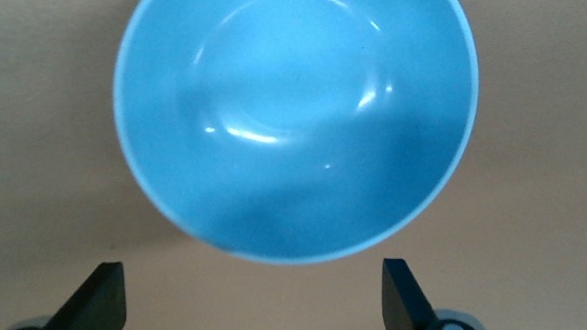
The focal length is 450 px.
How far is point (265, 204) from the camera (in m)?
0.196
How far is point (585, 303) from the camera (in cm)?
27.4
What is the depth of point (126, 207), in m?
0.226
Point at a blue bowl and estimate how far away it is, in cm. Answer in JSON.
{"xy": [294, 86], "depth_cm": 20.3}
